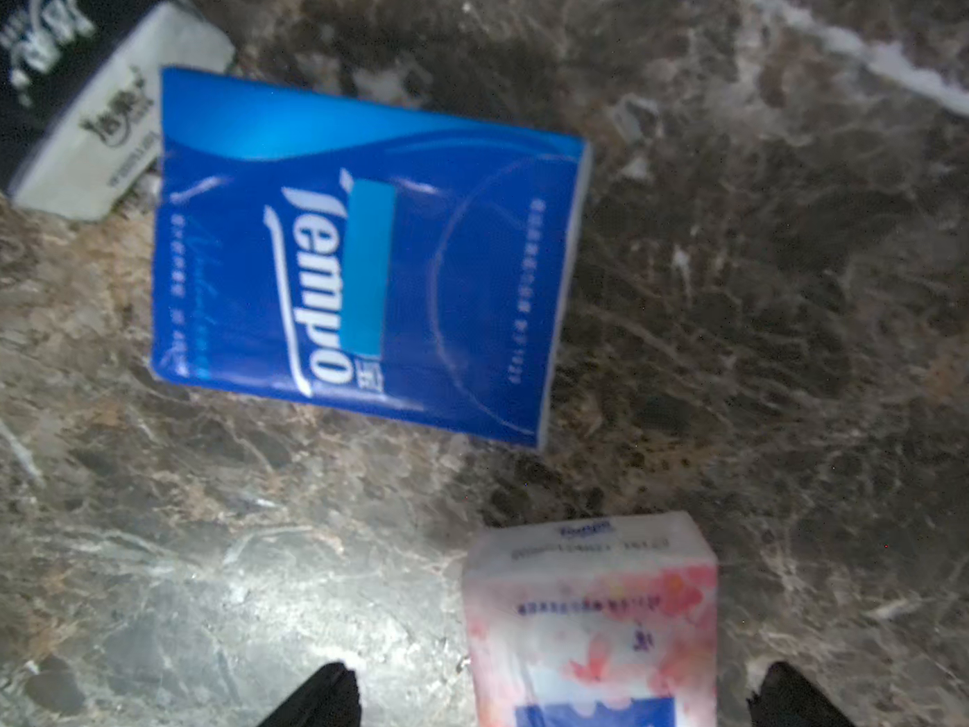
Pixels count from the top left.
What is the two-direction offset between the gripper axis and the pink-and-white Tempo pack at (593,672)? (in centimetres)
right: 0.8 cm / up: 0.0 cm
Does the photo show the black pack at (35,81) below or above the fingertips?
above
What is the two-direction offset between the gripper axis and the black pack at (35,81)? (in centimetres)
left: 9.4 cm / up: 10.1 cm
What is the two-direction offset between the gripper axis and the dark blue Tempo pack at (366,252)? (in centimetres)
left: 3.3 cm / up: 7.5 cm
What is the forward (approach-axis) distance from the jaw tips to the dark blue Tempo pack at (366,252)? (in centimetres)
2.2 cm
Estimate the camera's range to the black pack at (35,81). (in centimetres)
8.5 cm
